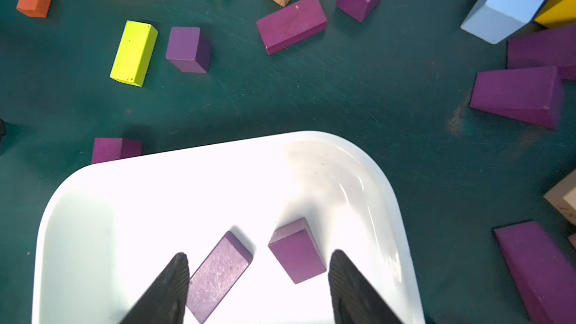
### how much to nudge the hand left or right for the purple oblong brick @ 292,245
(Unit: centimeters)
Looks like 2.7 centimeters right.

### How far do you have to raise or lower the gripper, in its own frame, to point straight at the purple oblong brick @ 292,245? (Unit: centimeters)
Go 5.6 centimeters down.

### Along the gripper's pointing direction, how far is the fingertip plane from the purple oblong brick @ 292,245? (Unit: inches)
The purple oblong brick @ 292,245 is 2.3 inches ahead.

